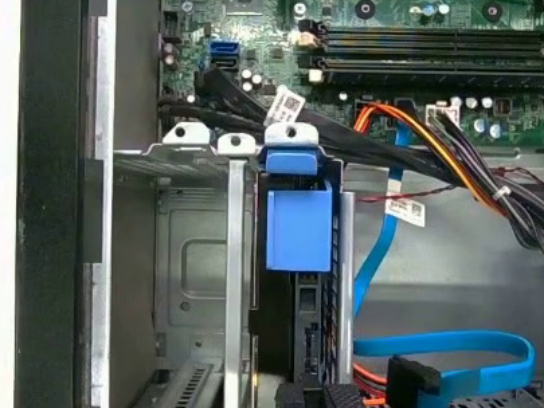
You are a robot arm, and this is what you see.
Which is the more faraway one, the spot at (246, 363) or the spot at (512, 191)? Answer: Probably the spot at (512, 191).
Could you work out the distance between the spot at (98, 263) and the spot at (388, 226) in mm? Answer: Roughly 148 mm.
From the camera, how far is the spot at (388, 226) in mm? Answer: I'd estimate 262 mm.
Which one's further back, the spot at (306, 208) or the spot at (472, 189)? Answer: the spot at (472, 189)
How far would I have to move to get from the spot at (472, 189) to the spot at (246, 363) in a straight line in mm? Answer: That's roughly 146 mm.
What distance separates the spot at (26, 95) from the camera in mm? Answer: Depth: 159 mm.
